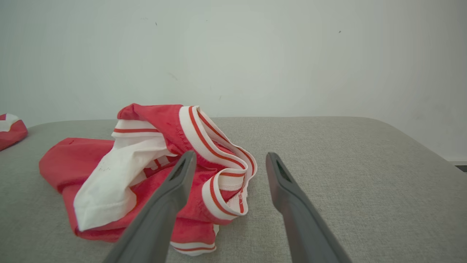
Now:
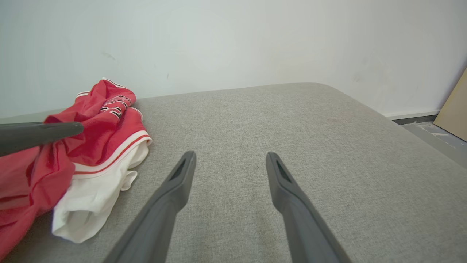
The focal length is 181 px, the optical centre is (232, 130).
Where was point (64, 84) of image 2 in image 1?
[132, 96]
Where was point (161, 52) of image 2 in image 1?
[218, 76]
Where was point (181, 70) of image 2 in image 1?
[232, 94]
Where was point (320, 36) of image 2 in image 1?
[378, 70]
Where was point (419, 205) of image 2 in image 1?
out of view
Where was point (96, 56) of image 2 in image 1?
[162, 75]
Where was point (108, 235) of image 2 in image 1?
[179, 252]
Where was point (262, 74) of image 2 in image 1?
[311, 103]
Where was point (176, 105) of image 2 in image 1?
[232, 129]
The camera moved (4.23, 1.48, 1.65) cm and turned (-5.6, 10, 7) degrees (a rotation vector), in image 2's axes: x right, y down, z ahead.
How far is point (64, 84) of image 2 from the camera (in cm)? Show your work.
Match in image 1: (132, 96)
Lens distortion: too large to triangulate
Depth ~ 57.0 cm
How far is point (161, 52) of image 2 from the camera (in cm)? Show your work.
Match in image 1: (218, 76)
Lens distortion: small
With the camera's turn undone = (218, 76) rotated by (5.6, -10, -7) degrees = (176, 58)
Disparity in x = 176 - 161 = 15 px
Pixels from centre = 176 - 232 = -56 px
Depth = (focal length * move right - pixels from centre * move ahead) / disparity = (181 * 4.23 - (-56) * 1.65) / 15 = (765.63 - (-92.4)) / 15 = 858.03 / 15 = 57.2 cm
